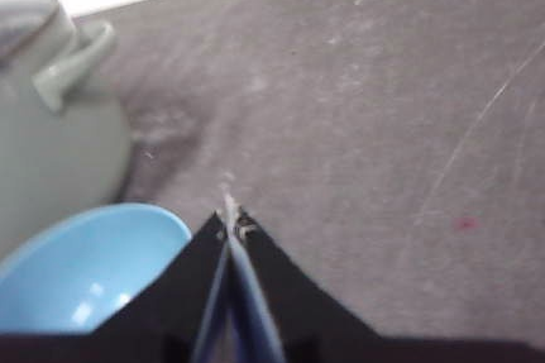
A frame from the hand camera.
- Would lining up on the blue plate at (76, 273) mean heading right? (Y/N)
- N
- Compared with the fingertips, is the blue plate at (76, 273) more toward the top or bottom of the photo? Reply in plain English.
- The blue plate at (76, 273) is closer to the bottom edge than the fingertips.
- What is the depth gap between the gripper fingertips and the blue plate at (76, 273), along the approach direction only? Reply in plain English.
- Along the gripper's pointing direction, the blue plate at (76, 273) lies ahead of the fingertips by 14.2 cm.
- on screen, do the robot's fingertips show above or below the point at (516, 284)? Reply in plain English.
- The robot's fingertips appear above the point at (516, 284) in the 2D image.
